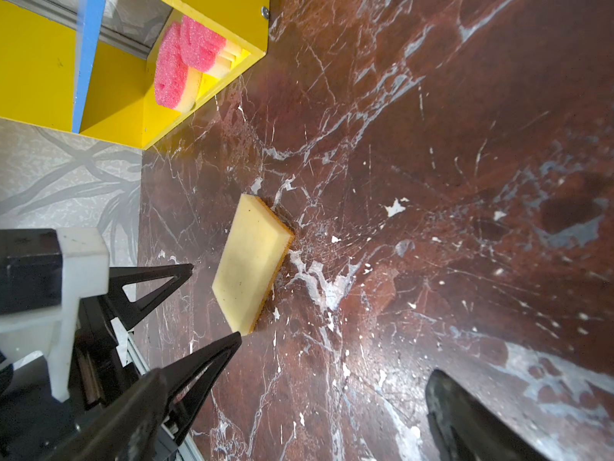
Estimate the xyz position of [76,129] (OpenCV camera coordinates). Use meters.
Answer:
(-0.466, -0.191, 0.497)

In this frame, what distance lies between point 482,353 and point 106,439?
0.499 ft

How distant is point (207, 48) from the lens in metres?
0.271

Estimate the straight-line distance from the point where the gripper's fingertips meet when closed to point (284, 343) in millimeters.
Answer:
147

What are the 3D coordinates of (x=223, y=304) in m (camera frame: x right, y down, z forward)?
(-0.091, 0.075, 0.274)

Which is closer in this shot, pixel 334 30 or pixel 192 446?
pixel 334 30

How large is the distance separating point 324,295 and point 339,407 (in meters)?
0.074

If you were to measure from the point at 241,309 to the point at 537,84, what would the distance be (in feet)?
0.822

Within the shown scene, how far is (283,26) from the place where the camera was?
9.90 inches

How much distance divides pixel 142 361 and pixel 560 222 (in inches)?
28.67

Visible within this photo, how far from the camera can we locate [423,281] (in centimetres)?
15.1

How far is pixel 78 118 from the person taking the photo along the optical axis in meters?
0.452

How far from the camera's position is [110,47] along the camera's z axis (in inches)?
22.19

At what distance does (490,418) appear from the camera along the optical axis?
0.071m

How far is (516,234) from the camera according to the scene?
12.4 cm

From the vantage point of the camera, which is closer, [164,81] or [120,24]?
[164,81]

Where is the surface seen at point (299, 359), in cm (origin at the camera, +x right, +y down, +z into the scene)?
(-0.7, 10.2, 21.8)

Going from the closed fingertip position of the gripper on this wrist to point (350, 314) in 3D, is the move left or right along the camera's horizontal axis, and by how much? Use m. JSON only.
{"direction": "right", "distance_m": 0.036}

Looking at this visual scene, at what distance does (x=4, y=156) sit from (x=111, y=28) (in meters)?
0.363

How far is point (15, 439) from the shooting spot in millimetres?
137

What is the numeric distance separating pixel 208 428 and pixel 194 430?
0.182 feet

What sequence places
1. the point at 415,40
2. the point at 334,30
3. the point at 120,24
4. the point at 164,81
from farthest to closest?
the point at 120,24
the point at 164,81
the point at 334,30
the point at 415,40

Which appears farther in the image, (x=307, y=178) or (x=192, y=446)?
(x=192, y=446)

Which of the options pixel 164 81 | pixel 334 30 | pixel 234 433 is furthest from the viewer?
pixel 164 81

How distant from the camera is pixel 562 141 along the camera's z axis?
0.378ft

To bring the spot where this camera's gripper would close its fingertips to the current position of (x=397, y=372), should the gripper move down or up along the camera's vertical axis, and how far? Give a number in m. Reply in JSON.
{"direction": "down", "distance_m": 0.029}

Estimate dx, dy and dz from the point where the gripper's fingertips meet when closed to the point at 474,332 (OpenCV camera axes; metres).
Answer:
(0.089, -0.004, 0.040)
